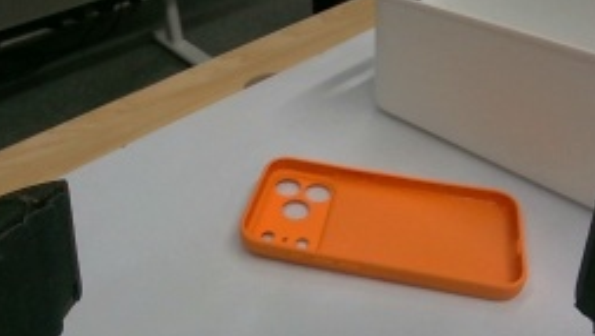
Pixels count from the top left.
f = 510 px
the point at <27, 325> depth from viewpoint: 6.8 cm.
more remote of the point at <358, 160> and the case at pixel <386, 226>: The point at <358, 160>.
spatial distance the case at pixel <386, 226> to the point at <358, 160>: 6.4 cm.
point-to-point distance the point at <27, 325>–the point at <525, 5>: 37.7 cm.
